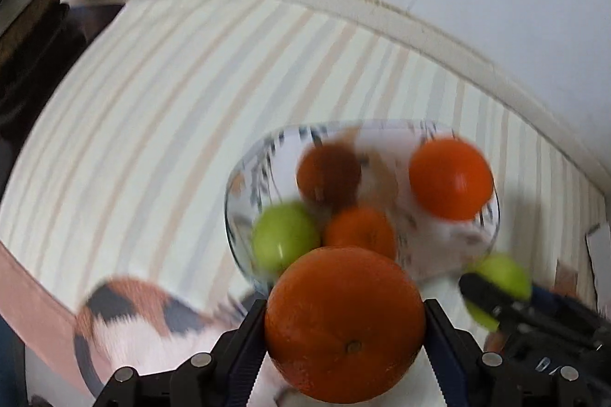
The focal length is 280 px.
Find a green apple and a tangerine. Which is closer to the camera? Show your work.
Green apple: at (284, 233), depth ≈ 19.3 cm
Tangerine: at (343, 312), depth ≈ 8.8 cm
Depths: 8.8 < 19.3
Closer: tangerine
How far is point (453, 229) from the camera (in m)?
0.287
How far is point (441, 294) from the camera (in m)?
0.278
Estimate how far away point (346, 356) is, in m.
0.087
